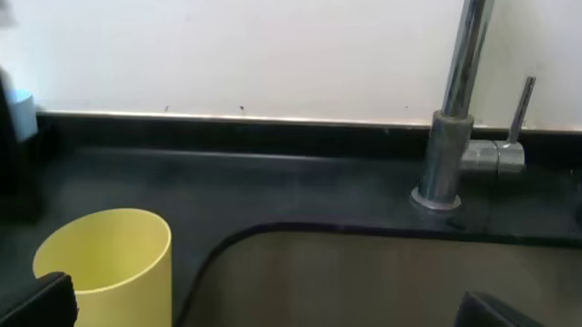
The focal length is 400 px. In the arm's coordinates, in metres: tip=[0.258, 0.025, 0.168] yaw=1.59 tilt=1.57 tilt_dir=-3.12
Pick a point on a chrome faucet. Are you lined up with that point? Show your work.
Chrome faucet: pixel (459, 88)
Where the gripper would land if lowered straight down: below the image
Offset right in the image: about 0.169 m
Offset up in the image: about 0.282 m
Image right, in the arm's axes = (cos(yaw), sin(yaw)) = (cos(1.59), sin(1.59)) = (-0.019, 1.000)
Image up, in the arm's axes = (-sin(yaw), cos(yaw)) = (-1.000, -0.019)
Move = offset right * image right + offset up * image up = 0.169 * (-0.019, 1.000) + 0.282 * (-1.000, -0.019) = (-0.285, 0.164) m
Goal = tip + move = (0.258, 0.025) + (-0.285, 0.164) = (-0.027, 0.189) m
Length of the move = sqrt((-0.285)^2 + 0.164^2) = 0.329 m
Lined up (within 0.02 m)? 0.329 >= 0.02, so no
